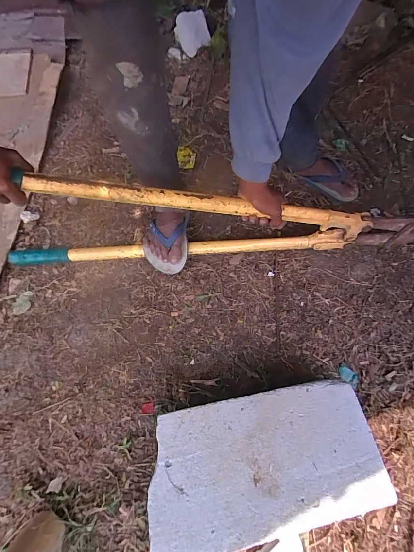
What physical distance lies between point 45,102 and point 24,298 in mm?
652

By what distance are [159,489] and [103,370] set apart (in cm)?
25.7

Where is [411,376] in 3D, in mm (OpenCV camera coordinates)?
(432, 212, 584)

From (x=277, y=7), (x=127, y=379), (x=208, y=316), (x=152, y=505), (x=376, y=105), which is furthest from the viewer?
(x=376, y=105)

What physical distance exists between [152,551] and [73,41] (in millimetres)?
1469

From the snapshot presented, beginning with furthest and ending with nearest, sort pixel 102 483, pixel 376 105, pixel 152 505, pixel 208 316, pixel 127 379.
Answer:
pixel 376 105, pixel 208 316, pixel 127 379, pixel 102 483, pixel 152 505

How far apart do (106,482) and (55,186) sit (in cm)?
51.6

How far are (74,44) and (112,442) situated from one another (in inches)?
51.22

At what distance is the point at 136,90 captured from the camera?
15.87 inches

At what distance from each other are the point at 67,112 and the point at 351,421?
1172mm

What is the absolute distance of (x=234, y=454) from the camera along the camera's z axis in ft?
1.429

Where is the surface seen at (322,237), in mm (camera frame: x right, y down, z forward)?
(275, -90, 686)

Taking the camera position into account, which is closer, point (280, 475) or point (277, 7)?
point (277, 7)

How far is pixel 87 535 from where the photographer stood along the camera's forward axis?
0.451 metres

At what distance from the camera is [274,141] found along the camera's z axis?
456 mm

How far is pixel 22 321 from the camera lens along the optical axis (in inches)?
26.61

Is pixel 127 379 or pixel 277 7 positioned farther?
pixel 127 379

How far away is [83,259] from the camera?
0.726 m

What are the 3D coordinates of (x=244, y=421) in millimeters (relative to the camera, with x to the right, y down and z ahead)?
(62, 240, 463)

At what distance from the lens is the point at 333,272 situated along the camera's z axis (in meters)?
0.717

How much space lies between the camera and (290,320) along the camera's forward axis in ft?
2.185

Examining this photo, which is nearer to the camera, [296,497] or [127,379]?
[296,497]

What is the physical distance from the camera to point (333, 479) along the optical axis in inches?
16.56
